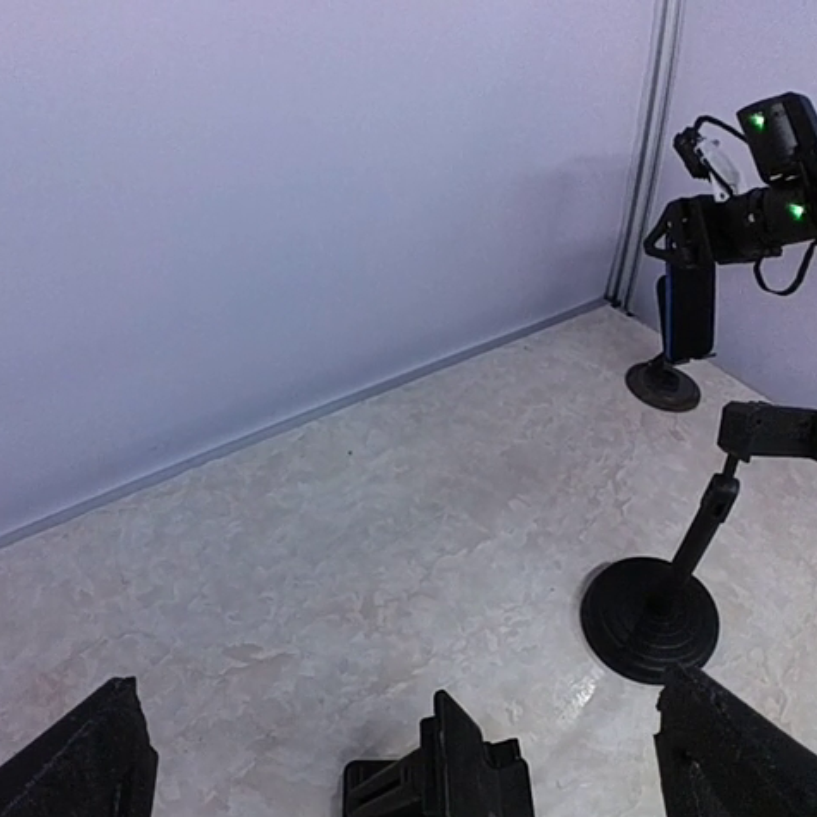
Left/right offset of the black folding phone stand at (647, 611) with respect to the end effector?
Answer: 18.8 centimetres right
Along the gripper's forward direction, how far do the fingertips have left to the black folding phone stand at (647, 611)?
Answer: 24.2 centimetres
